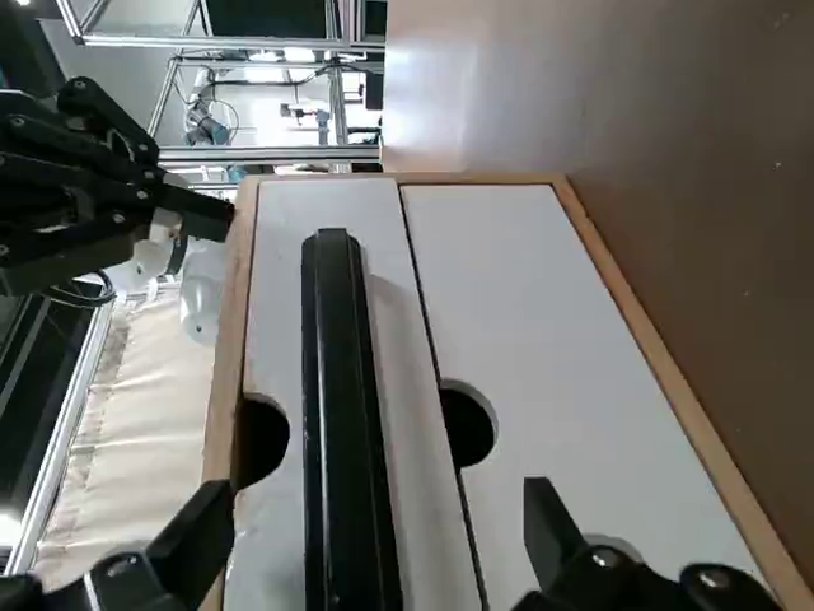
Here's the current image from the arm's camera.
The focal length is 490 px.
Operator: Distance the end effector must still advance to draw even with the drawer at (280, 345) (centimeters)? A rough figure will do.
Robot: Roughly 7 centimeters.
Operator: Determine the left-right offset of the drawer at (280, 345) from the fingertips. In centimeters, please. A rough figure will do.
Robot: Left by 5 centimeters.
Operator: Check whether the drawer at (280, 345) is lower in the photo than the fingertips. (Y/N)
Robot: N.
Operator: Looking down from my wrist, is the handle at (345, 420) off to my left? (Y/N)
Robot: Y.
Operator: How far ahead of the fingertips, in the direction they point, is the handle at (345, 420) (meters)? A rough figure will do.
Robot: Roughly 0.01 meters.
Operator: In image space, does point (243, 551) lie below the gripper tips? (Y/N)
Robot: Y.
